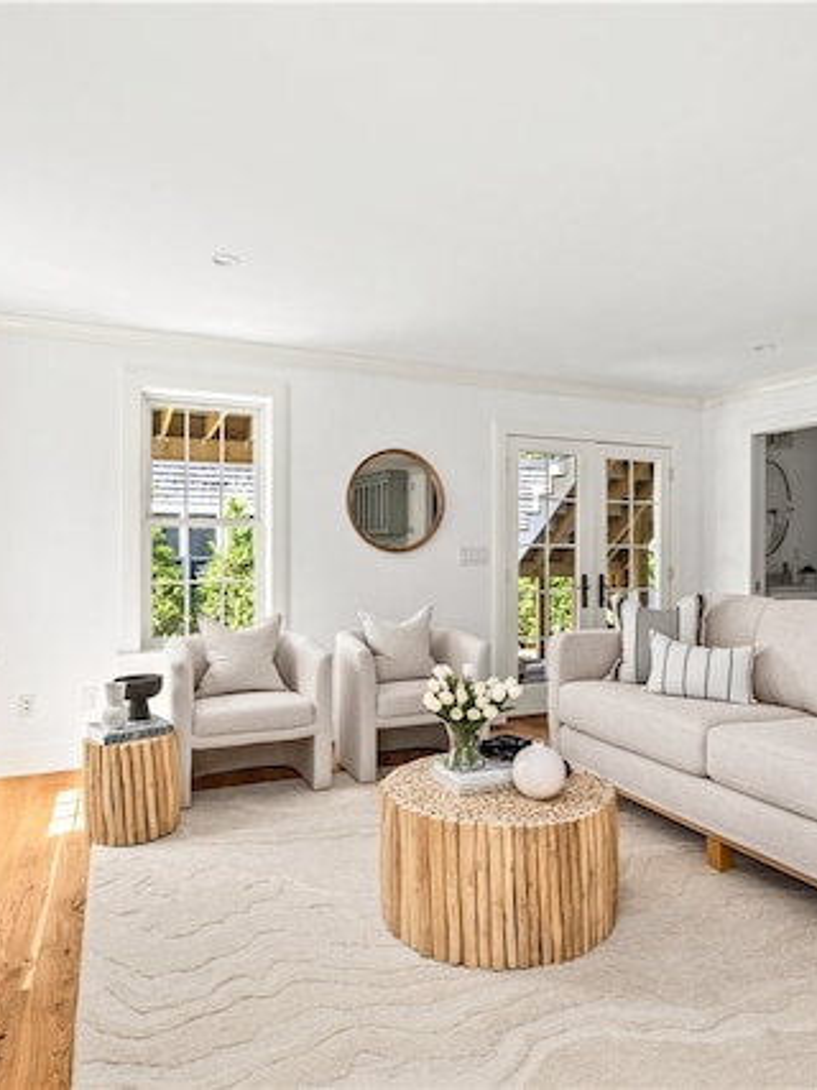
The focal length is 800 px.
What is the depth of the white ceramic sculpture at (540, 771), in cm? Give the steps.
Edge pixels: (539, 742), (539, 800)
Real span ≈ 18.0 cm
Apparent span = 800 − 742 = 58 px
Distance = focal length × real span / apparent span = 800 × 18.0 / 58 = 248.3 cm
